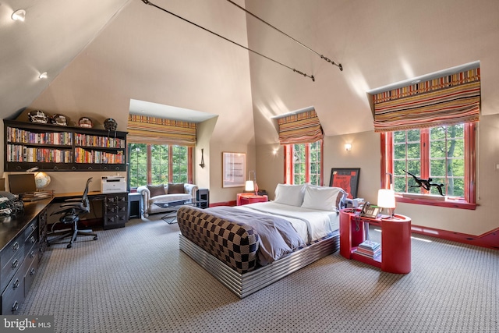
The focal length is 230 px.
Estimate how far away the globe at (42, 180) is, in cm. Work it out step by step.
Edge pixels: (42, 171), (42, 188)
Physical span ≈ 30.5 cm
Span in the image = 188 − 171 = 17 px
Depth = focal length × physical span ÷ span in the image = 230 × 30.5 ÷ 17 = 412.6 cm
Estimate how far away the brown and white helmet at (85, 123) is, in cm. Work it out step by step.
Edge pixels: (78, 122), (92, 122)
Physical span ≈ 28.6 cm
Span in the image = 92 − 78 = 14 px
Depth = focal length × physical span ÷ span in the image = 230 × 28.6 ÷ 14 = 469.9 cm
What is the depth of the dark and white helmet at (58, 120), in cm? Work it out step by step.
Edge pixels: (48, 118), (67, 120)
Physical span ≈ 35.9 cm
Span in the image = √((67 − 48)² + (120 − 118)²) = 19 px
Depth = focal length × physical span ÷ span in the image = 230 × 35.9 ÷ 19 = 434.6 cm
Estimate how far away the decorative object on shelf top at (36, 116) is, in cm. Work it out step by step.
Edge pixels: (27, 115), (48, 117)
Physical span ≈ 36.7 cm
Span in the image = √((48 − 27)² + (117 − 115)²) = 21 px
Depth = focal length × physical span ÷ span in the image = 230 × 36.7 ÷ 21 = 402.0 cm
